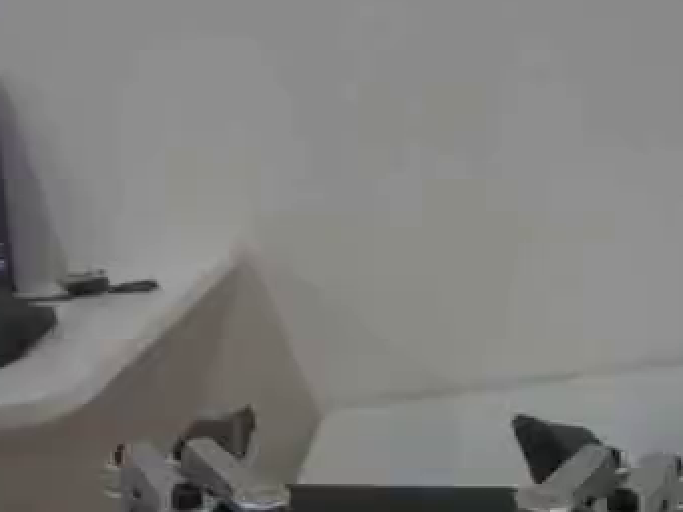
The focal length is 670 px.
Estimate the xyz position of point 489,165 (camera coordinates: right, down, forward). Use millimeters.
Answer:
(149, -91, 667)

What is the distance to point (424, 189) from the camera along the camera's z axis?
684 millimetres

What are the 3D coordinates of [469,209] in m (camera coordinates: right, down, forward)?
(0.131, -0.047, 0.681)

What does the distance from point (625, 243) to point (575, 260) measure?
0.169 ft

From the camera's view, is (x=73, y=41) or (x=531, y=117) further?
(x=73, y=41)

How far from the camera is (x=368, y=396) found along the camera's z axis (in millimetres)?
744

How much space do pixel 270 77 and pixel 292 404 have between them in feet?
1.189

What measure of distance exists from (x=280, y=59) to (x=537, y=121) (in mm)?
265

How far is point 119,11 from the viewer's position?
69.6cm

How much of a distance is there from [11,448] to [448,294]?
1.913 ft

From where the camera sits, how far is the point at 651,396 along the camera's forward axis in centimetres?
63.1

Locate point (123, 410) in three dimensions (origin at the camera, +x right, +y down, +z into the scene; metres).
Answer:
(-0.261, 0.186, 0.798)

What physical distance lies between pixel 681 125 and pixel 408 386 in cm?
38.5

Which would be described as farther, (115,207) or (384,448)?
(115,207)

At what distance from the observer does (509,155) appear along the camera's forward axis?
2.173 feet

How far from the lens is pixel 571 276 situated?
678 mm

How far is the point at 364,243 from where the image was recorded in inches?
27.83

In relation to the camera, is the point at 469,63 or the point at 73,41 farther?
the point at 73,41

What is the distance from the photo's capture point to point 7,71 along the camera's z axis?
733 millimetres

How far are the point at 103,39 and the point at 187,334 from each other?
13.04 inches

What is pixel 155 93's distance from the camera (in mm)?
710
